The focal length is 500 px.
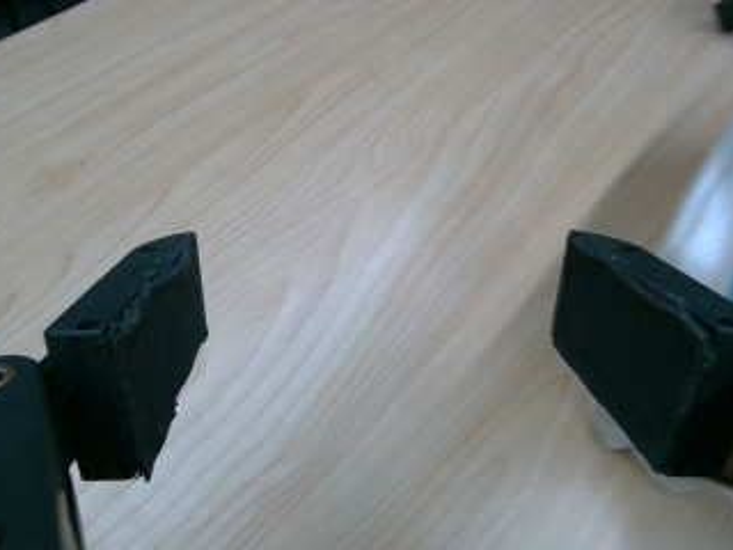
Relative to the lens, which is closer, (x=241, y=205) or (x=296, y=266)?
(x=296, y=266)

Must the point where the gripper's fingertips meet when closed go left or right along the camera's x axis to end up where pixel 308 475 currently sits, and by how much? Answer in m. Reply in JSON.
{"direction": "left", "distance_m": 0.024}

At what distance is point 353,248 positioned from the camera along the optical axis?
261 mm

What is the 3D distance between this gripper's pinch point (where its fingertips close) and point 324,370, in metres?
0.12

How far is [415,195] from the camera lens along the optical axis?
28.2cm

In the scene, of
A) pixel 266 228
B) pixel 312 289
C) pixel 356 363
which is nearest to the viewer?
pixel 356 363

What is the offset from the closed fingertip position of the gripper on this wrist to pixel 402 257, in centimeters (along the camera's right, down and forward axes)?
(1.8, -0.4, 15.0)

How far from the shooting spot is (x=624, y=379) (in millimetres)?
88

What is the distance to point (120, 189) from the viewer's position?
287 mm

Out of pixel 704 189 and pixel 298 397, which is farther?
pixel 298 397

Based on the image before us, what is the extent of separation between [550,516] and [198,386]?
15.2 centimetres

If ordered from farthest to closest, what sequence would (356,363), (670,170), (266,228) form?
(670,170), (266,228), (356,363)

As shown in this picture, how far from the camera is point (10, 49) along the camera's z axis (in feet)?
1.22

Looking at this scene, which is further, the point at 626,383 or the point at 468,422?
the point at 468,422

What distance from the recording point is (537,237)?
0.26 meters

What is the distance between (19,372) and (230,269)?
18.9 cm

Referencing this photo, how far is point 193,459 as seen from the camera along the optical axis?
20.0 cm

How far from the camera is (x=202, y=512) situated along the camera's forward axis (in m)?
0.19

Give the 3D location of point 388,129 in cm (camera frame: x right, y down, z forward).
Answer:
(1.3, -9.2, 31.5)

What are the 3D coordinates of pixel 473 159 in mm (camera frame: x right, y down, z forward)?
(63, -69, 299)

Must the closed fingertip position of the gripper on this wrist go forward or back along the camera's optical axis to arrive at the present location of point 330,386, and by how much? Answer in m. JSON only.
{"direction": "forward", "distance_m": 0.110}

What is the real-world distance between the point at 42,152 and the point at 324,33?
217mm

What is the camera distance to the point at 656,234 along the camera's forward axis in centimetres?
26.5

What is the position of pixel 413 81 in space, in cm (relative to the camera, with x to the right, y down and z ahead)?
(3.2, -13.3, 34.3)

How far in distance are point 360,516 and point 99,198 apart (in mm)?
227

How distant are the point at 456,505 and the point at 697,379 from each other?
0.453 feet

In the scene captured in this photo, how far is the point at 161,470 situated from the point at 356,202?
0.17m
